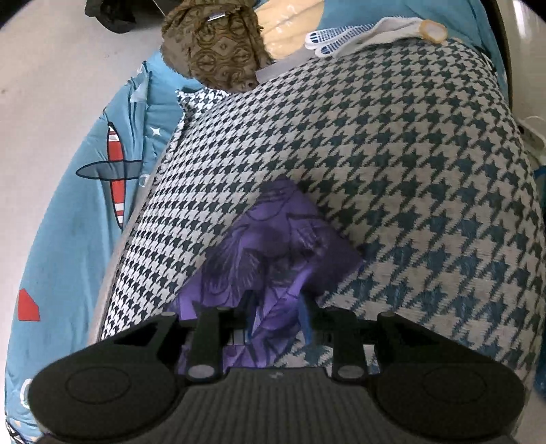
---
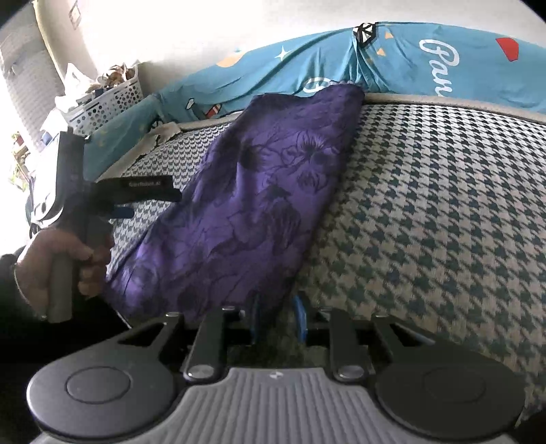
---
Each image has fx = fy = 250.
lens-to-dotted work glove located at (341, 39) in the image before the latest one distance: 10.9 in
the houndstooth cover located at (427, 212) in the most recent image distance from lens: 9.1 in
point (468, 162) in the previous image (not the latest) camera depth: 5.7 in
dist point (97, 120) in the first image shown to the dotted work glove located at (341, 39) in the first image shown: 18.8 in
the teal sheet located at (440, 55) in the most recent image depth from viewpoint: 12.9 in
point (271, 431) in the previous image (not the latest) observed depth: 1.5 in
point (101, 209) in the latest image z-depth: 9.2 in
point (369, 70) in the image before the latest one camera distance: 9.7 in
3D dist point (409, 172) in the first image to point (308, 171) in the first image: 3.6 in
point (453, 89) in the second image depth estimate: 14.4 in
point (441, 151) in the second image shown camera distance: 11.5 in
